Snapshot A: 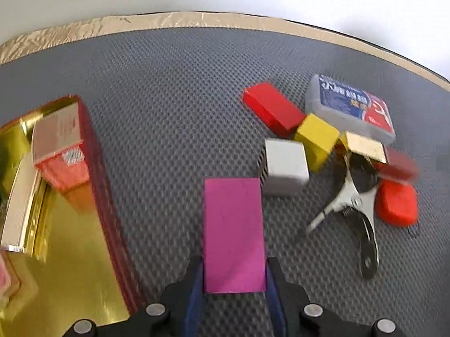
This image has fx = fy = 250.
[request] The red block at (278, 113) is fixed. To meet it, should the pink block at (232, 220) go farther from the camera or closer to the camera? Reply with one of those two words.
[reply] Farther.
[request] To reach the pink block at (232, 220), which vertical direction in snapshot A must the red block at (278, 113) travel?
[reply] Down.
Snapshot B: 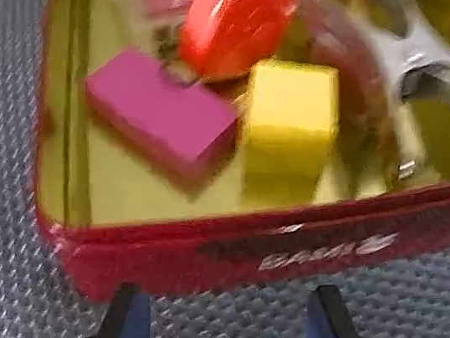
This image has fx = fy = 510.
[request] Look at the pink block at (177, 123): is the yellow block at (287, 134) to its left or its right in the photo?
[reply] Right.
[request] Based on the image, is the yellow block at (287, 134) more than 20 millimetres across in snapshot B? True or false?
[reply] True.
